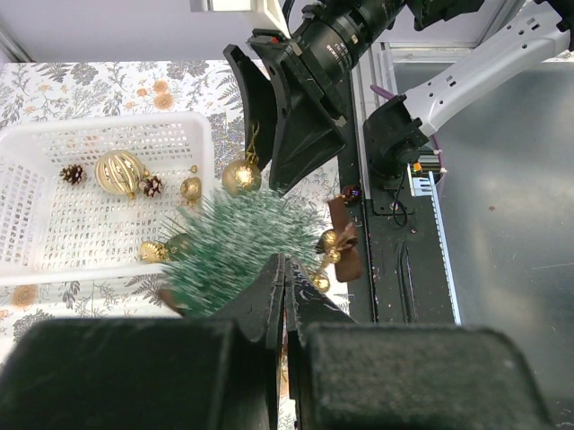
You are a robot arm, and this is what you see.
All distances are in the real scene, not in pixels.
The estimated distance from the point at (233, 64) to the point at (488, 230) is 514 mm.
Out of the point at (233, 64) and the point at (239, 98), the one further from the camera is the point at (239, 98).
The estimated depth of the point at (172, 190) from the camera is 630 mm.
The point at (490, 143) lies at roughly 668 mm from the camera.
Going straight from the point at (53, 215) to the point at (530, 81) covers 973 mm.
The point at (488, 230) has a depth from the camera of 599 mm.
